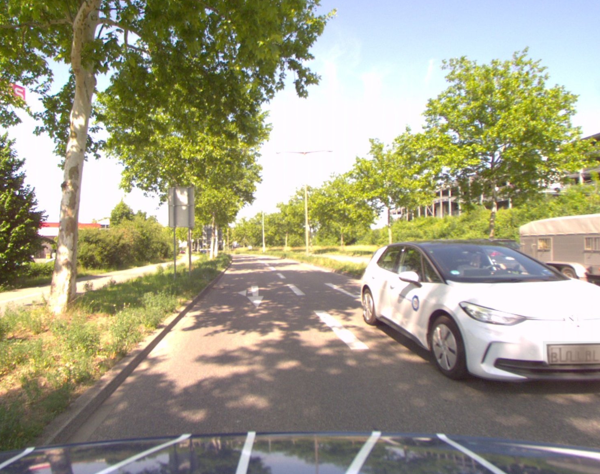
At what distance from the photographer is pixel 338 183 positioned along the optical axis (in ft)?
167

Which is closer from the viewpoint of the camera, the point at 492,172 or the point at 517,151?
the point at 517,151

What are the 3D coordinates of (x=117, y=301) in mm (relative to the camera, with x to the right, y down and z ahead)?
(-5542, 1930, 10451)

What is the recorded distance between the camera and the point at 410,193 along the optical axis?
38.4 m

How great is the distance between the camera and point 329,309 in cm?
947

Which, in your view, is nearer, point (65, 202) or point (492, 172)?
point (65, 202)

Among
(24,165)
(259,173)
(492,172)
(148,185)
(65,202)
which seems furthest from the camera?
(259,173)

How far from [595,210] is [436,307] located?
35918mm

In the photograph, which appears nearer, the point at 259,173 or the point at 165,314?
the point at 165,314

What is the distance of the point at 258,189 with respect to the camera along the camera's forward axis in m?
37.8

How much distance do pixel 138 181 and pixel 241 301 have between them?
1243cm

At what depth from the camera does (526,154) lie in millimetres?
22696

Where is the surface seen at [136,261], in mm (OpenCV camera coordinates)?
(-15749, 2377, 33416)

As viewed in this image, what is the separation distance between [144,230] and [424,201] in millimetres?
27799

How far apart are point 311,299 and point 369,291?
14.9ft

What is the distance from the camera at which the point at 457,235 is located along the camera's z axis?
4984cm

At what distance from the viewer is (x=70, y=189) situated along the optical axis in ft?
22.1

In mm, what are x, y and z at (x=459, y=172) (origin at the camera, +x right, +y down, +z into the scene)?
(10154, -4191, 25910)

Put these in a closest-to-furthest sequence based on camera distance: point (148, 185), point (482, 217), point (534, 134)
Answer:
point (148, 185) < point (534, 134) < point (482, 217)

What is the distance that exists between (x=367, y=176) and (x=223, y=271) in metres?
21.6

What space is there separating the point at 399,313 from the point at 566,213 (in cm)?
3751

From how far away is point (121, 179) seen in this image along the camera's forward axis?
2094 centimetres

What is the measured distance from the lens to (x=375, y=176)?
36311 millimetres
